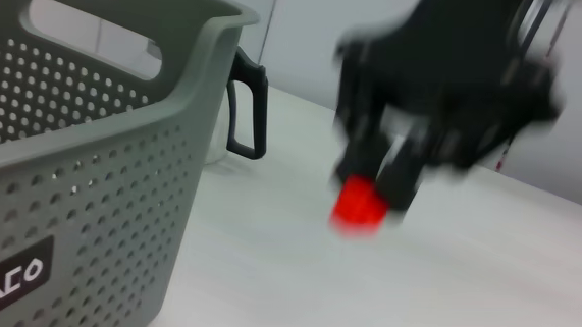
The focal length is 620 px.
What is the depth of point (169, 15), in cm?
37.1
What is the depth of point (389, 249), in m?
0.56
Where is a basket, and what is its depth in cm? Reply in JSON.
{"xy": [59, 212], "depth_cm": 22.9}
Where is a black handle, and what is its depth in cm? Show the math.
Position in the image: (248, 72)
Opposite edges: (247, 56), (247, 157)
Span in pixels = 157 - 56 = 101 px
Actual span ~ 10.1 cm
Distance from the camera = focal length * actual span / span in pixels = 620 * 10.1 / 101 = 62.0 cm
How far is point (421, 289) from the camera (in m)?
0.50
